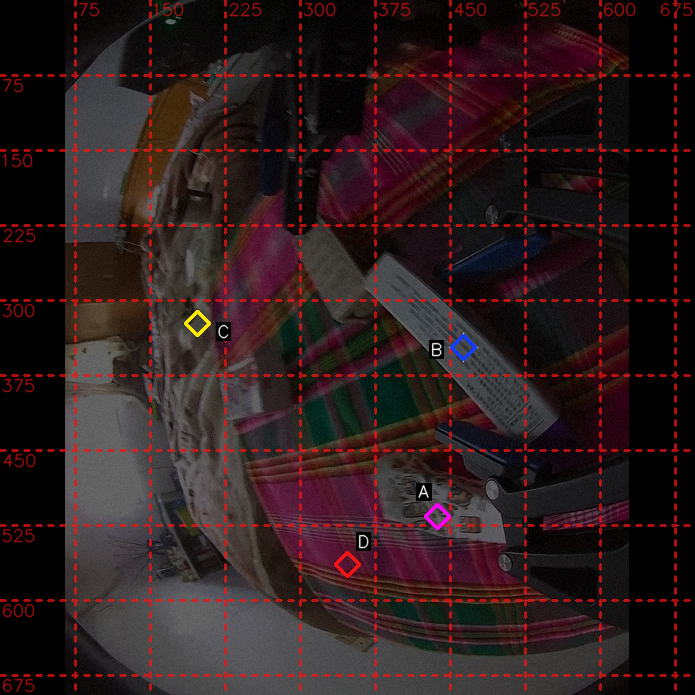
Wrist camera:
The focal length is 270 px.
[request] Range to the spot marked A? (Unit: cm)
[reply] 11.9 cm.
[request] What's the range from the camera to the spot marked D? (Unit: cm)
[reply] 20.0 cm.
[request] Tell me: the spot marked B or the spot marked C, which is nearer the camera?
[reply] The spot marked B.
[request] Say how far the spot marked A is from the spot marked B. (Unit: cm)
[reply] 9.2 cm.
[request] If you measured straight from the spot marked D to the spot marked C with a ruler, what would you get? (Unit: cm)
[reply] 60.9 cm.
